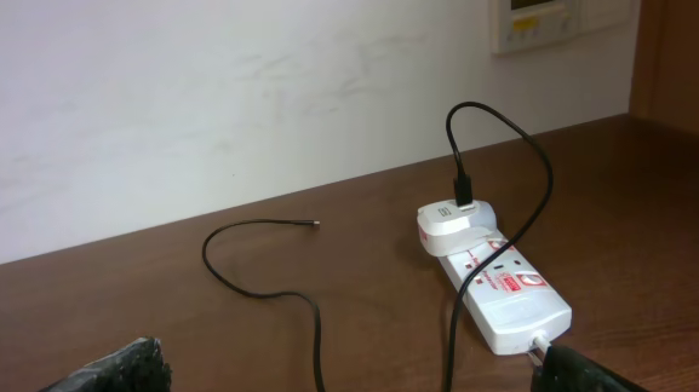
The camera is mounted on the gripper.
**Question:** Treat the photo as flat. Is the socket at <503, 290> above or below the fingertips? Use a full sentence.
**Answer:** In the photo, the socket at <503, 290> is above the fingertips.

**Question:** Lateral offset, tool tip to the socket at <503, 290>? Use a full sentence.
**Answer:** Lining my fingers up with the socket at <503, 290> takes a sideways move of 4.6 inches to the right.

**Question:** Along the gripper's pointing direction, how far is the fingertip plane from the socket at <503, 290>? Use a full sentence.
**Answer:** Moving straight along its axis, the tool tip reaches the level of the socket at <503, 290> after 7.5 inches.

